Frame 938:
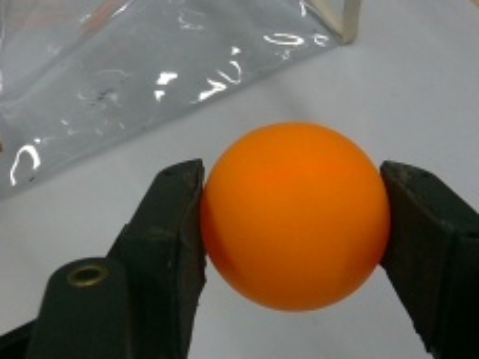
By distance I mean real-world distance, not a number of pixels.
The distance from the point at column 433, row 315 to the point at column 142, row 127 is 0.213 meters.
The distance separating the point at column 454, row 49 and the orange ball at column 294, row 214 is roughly 0.281 meters.
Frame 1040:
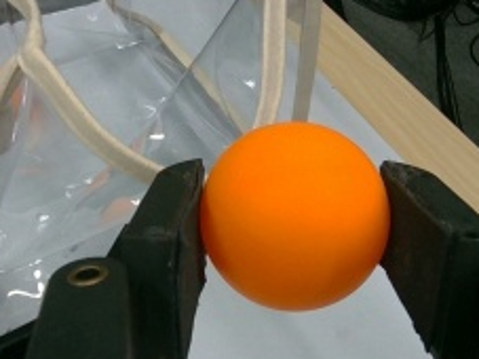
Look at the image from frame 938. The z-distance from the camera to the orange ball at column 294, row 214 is 0.073 meters.
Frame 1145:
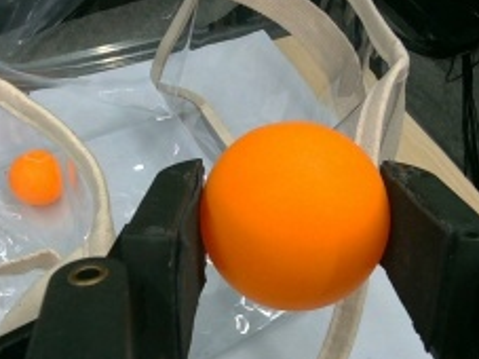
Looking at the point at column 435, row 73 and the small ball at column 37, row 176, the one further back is the point at column 435, row 73.
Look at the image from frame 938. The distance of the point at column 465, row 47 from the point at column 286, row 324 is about 0.222 meters.
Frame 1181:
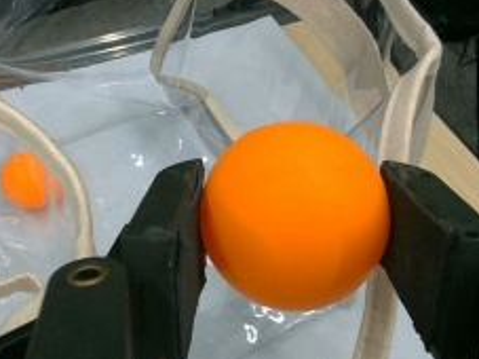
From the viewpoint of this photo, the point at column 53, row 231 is 0.318 meters away.
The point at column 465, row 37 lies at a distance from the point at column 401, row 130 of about 1.537 meters.
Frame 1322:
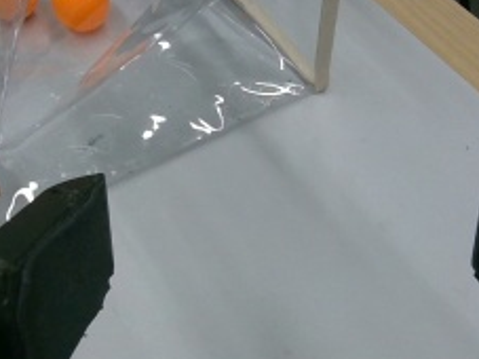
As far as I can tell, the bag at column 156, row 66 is 0.329 meters from the camera.
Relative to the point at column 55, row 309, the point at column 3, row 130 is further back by 0.219 meters.
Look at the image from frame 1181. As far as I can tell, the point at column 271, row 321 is 0.302 meters from the camera.
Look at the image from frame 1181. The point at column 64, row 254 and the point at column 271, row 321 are 0.145 meters apart.
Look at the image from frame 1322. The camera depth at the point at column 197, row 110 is 0.311 meters.
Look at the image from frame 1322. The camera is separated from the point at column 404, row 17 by 0.408 meters.
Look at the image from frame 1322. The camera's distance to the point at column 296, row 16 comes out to 0.367 meters.
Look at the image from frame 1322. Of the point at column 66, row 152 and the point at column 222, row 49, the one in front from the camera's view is the point at column 66, row 152.
